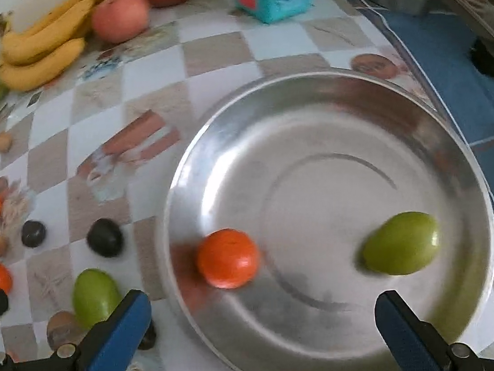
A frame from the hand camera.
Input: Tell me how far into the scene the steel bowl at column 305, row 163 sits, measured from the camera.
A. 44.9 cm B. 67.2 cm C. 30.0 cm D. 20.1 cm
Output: D. 20.1 cm
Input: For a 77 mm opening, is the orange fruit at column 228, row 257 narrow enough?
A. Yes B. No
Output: A. Yes
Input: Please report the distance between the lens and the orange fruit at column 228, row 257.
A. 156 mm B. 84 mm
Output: A. 156 mm
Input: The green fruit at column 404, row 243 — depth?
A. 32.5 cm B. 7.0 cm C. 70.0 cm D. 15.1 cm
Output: D. 15.1 cm
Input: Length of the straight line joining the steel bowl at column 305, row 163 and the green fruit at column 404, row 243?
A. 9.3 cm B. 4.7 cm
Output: A. 9.3 cm
